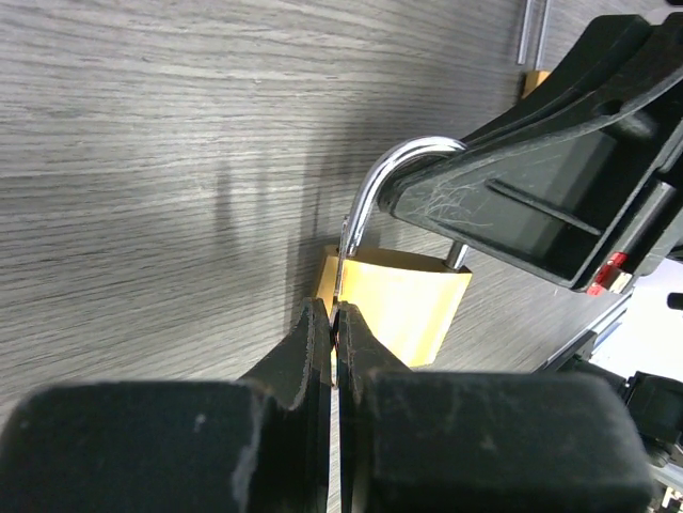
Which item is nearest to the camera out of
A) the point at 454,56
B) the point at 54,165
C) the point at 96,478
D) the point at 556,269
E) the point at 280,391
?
the point at 96,478

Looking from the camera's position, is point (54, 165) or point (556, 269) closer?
point (54, 165)

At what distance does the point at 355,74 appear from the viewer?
6.19 inches

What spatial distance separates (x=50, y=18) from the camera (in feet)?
0.31

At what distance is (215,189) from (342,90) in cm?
6.1

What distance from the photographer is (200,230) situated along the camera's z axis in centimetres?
13.4

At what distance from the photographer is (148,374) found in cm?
13.7

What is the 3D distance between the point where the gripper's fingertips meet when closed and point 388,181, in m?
0.05

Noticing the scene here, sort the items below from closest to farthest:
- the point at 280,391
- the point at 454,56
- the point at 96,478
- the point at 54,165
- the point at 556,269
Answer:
1. the point at 96,478
2. the point at 280,391
3. the point at 54,165
4. the point at 556,269
5. the point at 454,56

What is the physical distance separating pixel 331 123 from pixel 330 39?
0.093ft

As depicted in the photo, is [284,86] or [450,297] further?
[450,297]

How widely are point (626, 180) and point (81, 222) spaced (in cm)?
17.6

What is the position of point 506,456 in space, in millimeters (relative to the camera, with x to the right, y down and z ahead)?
(12, 15, 31)

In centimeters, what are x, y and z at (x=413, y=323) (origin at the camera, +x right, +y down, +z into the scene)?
(2.9, 2.6, 17.1)

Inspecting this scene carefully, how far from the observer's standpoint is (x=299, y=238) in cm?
16.4

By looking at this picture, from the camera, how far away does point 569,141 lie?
0.480 feet

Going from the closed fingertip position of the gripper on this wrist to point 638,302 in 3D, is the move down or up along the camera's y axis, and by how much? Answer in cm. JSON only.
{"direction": "down", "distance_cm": 6.0}

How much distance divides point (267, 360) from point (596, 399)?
0.226 feet

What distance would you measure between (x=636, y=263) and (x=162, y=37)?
0.17 m

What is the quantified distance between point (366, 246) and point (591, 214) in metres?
0.09

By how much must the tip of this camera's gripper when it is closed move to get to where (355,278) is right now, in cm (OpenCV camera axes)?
(0.8, -1.1, 0.8)

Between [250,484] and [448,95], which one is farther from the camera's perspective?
[448,95]

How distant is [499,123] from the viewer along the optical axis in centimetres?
15.9

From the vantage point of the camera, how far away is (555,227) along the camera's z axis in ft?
0.53

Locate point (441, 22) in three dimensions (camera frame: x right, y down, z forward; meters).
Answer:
(0.043, -0.102, 0.181)

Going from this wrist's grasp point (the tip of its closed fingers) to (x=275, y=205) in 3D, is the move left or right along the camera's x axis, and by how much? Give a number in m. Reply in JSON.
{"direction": "left", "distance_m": 0.021}

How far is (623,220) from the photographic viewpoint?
5.97 inches
